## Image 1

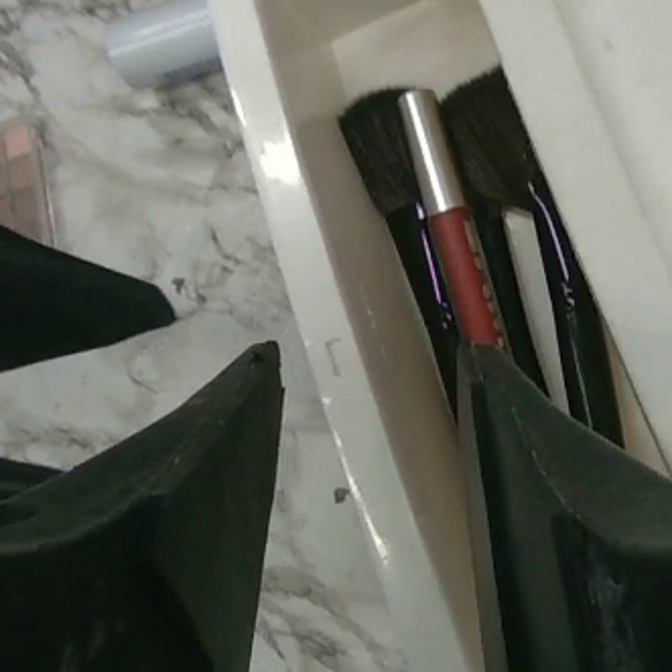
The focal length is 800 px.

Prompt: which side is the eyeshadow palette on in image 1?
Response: left

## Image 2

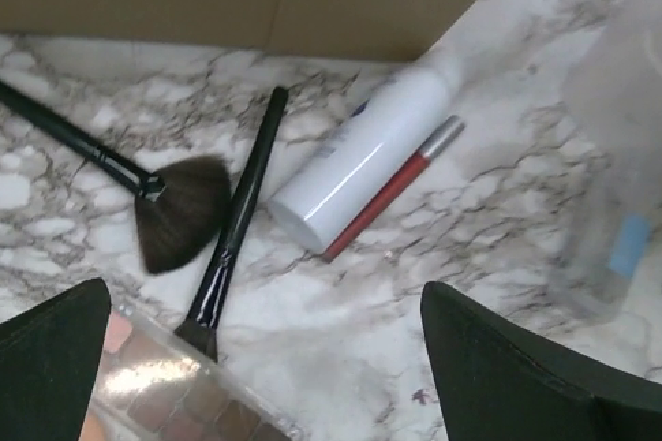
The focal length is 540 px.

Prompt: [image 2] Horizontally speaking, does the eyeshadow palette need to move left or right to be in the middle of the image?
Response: right

